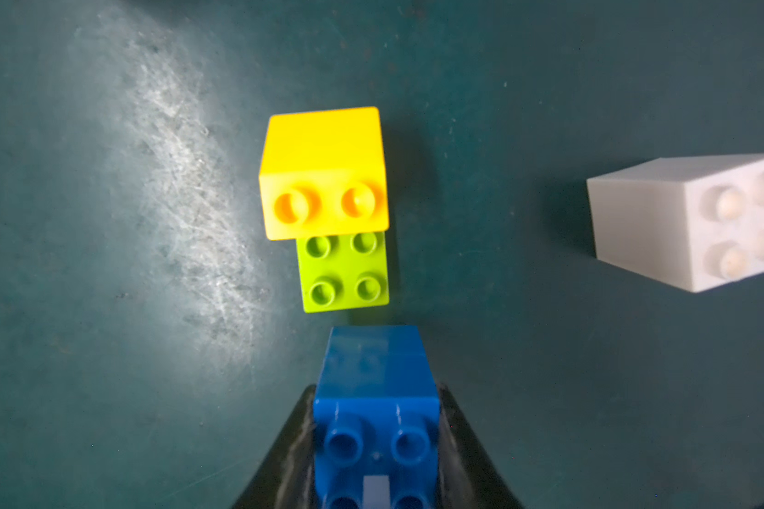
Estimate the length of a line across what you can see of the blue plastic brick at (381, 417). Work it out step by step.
Physical span ≈ 3.2 cm
Edges: (314, 417), (438, 417)
Span in the image = 438 − 314 = 124 px
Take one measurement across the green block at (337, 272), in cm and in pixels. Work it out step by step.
Physical span ≈ 3.0 cm
Edges: (300, 276), (386, 267)
Span in the image = √((386 − 300)² + (276 − 267)²) = 86 px
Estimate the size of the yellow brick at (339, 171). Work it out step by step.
Physical span ≈ 3.1 cm
Edges: (259, 179), (385, 168)
Span in the image = √((385 − 259)² + (179 − 168)²) = 126 px
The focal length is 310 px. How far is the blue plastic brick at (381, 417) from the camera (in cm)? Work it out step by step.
Depth = focal length × physical span ÷ span in the image = 310 × 3.2 ÷ 124 = 8.0 cm
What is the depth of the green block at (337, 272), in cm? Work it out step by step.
Depth = focal length × physical span ÷ span in the image = 310 × 3.0 ÷ 86 = 10.8 cm
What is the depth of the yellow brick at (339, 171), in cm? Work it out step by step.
Depth = focal length × physical span ÷ span in the image = 310 × 3.1 ÷ 126 = 7.6 cm
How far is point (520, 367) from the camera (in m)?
0.135
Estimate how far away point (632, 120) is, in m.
0.125
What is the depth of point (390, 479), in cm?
7.9
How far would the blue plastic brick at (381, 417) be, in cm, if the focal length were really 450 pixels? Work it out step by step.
Depth = focal length × physical span ÷ span in the image = 450 × 3.2 ÷ 124 = 11.6 cm
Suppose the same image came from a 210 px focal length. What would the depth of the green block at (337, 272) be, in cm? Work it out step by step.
Depth = focal length × physical span ÷ span in the image = 210 × 3.0 ÷ 86 = 7.3 cm
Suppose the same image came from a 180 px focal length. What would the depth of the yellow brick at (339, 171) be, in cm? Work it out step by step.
Depth = focal length × physical span ÷ span in the image = 180 × 3.1 ÷ 126 = 4.4 cm
